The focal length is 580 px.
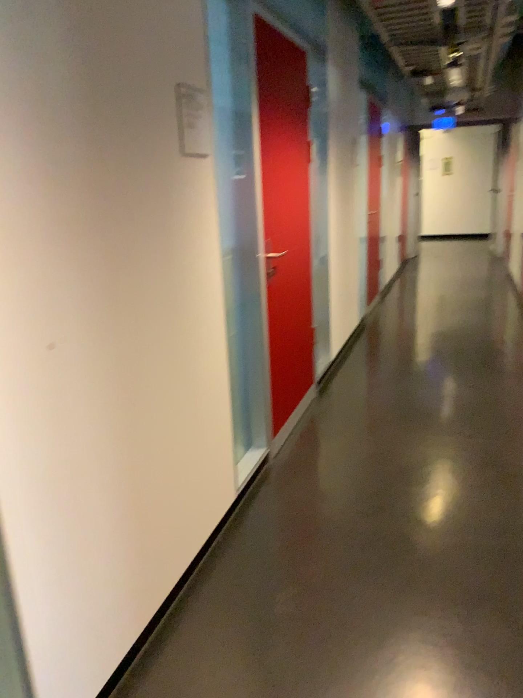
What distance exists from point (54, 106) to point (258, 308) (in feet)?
5.38

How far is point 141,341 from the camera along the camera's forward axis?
169cm

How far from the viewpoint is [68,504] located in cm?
140

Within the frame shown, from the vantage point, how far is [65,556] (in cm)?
140

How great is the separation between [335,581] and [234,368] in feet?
3.17

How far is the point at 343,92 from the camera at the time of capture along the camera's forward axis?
4082mm

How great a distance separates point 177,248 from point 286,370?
1443 millimetres

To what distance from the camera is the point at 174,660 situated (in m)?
1.76

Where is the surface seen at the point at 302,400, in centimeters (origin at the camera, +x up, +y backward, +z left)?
(-35, -344, -25)

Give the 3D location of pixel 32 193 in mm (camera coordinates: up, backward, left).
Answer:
(312, -1227, 482)

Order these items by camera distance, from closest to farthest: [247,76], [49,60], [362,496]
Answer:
[49,60] → [247,76] → [362,496]

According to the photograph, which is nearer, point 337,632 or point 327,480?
point 337,632

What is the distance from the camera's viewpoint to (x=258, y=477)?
2.82 meters

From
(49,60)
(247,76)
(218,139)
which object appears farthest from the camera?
(247,76)

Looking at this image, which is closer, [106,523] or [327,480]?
[106,523]

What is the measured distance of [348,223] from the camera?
448 centimetres

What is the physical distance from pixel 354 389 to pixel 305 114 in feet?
5.97

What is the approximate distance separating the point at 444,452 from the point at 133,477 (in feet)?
6.14

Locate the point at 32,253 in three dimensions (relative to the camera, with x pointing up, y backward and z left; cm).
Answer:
(19, -124, 48)

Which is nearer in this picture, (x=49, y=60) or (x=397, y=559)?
(x=49, y=60)

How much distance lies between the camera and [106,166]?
148cm

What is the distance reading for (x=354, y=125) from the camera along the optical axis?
174 inches

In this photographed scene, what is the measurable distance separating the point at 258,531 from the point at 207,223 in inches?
49.4
